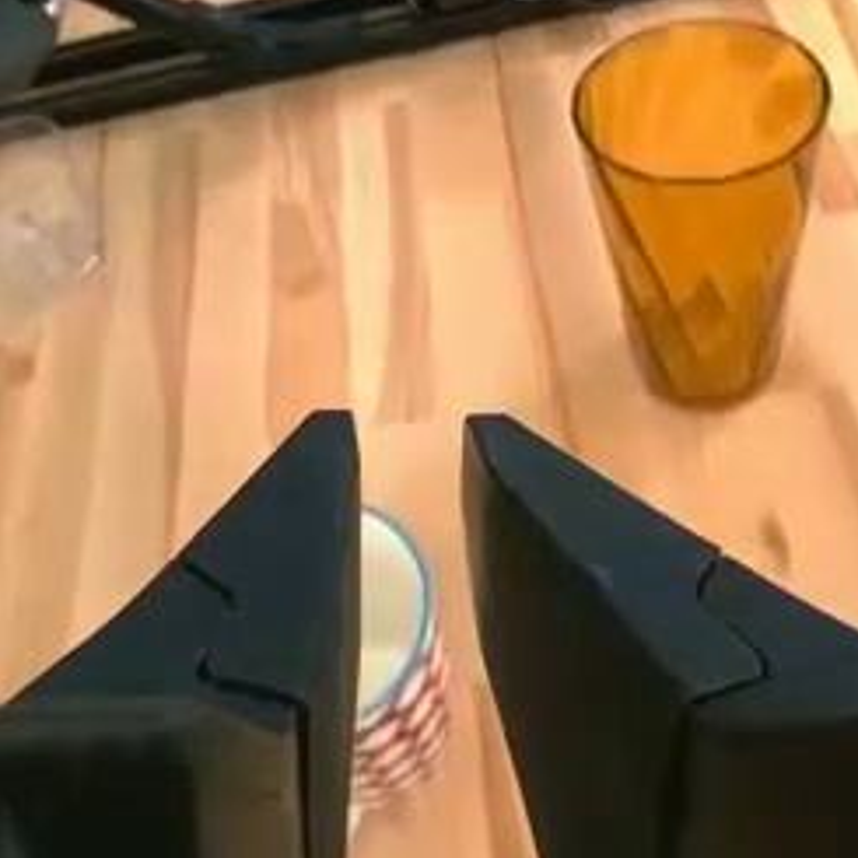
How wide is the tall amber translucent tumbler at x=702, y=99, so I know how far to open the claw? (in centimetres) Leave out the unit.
8.1
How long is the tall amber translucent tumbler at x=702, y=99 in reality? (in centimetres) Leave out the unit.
15.2
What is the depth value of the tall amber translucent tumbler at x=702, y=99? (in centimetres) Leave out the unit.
45.9
